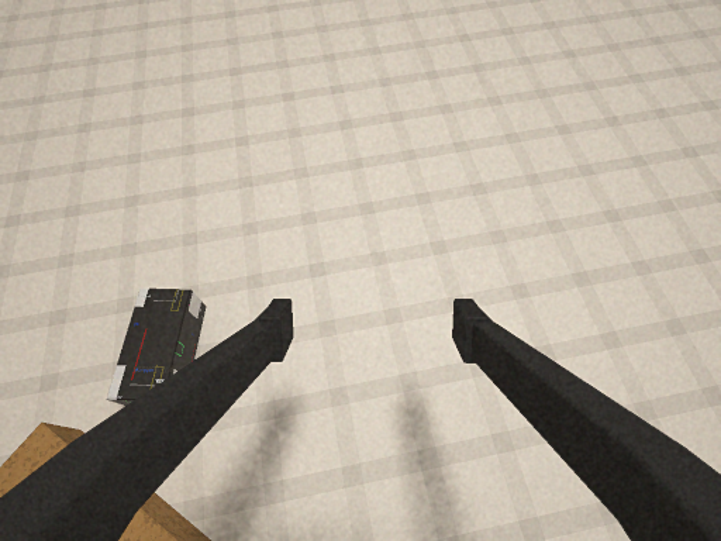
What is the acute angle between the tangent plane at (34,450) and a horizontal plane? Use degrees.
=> 0
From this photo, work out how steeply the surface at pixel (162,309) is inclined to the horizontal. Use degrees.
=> 0
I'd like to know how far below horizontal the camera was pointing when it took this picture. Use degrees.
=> 63
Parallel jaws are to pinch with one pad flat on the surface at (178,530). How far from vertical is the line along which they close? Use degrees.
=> 90
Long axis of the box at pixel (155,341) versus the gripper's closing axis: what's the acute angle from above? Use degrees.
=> 88
